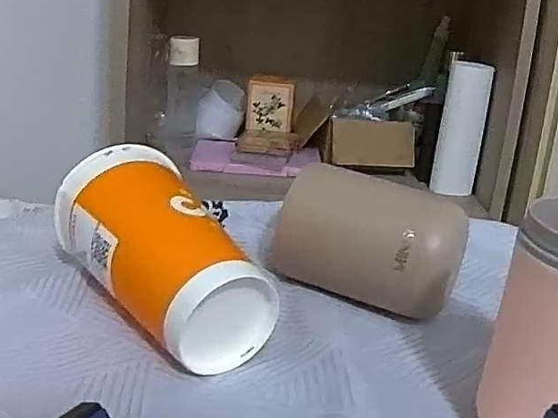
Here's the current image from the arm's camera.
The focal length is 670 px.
Query: If the camera photo were rotated 360 degrees, which side of the orange cup located at <130, 221> would the beige MINISO cup located at <383, 245> appear on: left or right?
Result: Right
Query: Panning which way, right or left, would bring the orange cup located at <130, 221> through the centre of the view before it exits?
Result: Left
